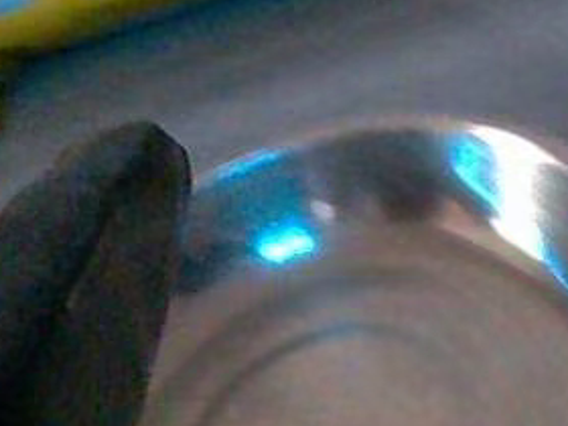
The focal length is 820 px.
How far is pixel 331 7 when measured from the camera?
31.4cm

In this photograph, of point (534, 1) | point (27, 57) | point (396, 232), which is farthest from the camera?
point (27, 57)

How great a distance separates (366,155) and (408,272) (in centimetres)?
3.0

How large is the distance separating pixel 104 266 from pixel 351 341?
12.0 cm

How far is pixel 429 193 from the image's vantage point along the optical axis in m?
0.195

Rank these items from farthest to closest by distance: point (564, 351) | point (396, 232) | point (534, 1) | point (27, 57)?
1. point (27, 57)
2. point (534, 1)
3. point (396, 232)
4. point (564, 351)

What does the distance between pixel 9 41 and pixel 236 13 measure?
107 mm

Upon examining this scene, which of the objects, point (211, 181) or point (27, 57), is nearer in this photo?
point (211, 181)

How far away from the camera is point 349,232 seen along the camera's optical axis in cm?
20.9

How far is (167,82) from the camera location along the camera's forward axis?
0.324 meters

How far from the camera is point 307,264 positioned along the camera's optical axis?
0.209 meters

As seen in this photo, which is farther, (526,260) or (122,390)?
(526,260)

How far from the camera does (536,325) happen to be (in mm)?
168

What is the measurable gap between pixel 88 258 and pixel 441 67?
0.664 ft

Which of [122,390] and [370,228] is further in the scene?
[370,228]

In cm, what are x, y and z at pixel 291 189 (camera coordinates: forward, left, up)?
(21.0, -0.2, 0.6)

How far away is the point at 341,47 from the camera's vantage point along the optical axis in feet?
0.949

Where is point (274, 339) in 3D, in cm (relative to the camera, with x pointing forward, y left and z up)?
(19.7, 0.2, -2.9)

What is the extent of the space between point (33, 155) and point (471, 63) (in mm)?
174

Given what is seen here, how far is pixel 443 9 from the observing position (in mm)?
280

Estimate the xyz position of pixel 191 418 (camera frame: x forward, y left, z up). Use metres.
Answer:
(0.191, 0.020, -0.046)

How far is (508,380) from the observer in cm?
16.3

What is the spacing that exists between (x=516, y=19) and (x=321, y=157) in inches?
3.84
